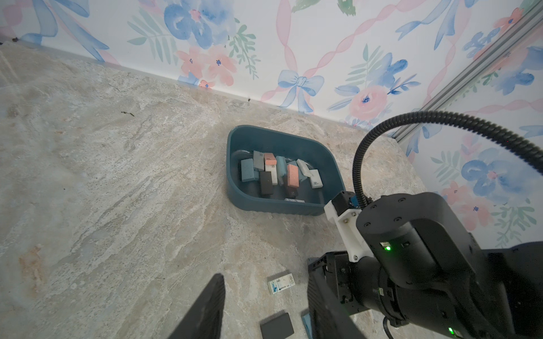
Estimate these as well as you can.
1. Compute the x-y correction (gripper frame, no approach) needed to point the gripper at the white labelled eraser located at (280,284). Reply in plain English.
Lining the jaws up with the white labelled eraser located at (280,284) requires a translation of 1.9 centimeters to the right and 19.4 centimeters down.
2. L/R offset to the speckled blue eraser located at (247,170) from the tips? Reply in plain English.
The lateral shift required before the jaws line up with the speckled blue eraser located at (247,170) is 3.9 centimeters to the left.
3. how much to nudge the hand left or right for the white sleeved eraser located at (315,177)
Reply in plain English.
The off-center distance of the white sleeved eraser located at (315,177) from the gripper centerline is 11.4 centimeters to the right.
4. Is the gripper going to be short of the dark eraser located at (266,185) even after moving 40 centimeters in the direction it points? (yes/no)
No
